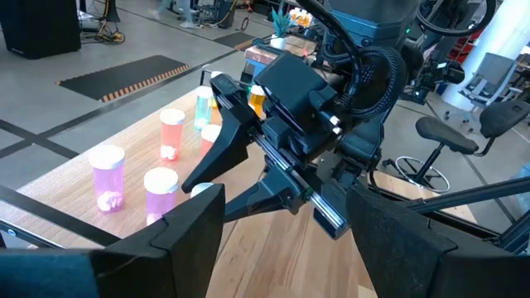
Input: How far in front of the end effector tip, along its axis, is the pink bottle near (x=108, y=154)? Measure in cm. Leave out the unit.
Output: 12.2
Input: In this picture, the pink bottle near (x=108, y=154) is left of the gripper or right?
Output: left
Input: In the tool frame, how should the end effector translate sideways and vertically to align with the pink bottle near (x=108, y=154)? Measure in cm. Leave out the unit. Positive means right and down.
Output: (-15.0, 2.7)
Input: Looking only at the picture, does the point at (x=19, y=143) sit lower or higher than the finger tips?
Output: higher
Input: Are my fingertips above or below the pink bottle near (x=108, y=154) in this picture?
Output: below
